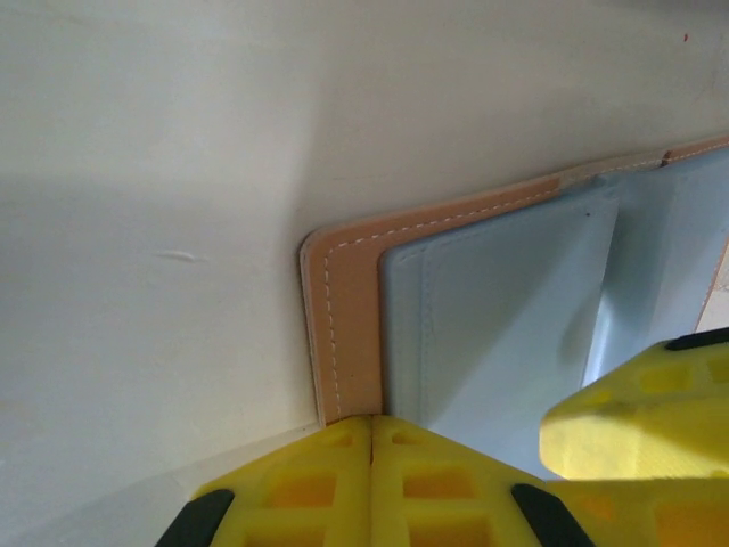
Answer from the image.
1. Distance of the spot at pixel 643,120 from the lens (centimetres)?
11.2
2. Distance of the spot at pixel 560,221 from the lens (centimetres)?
9.9
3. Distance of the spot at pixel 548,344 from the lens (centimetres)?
11.3
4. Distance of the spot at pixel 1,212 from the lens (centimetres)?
5.0
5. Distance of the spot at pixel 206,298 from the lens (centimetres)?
6.6
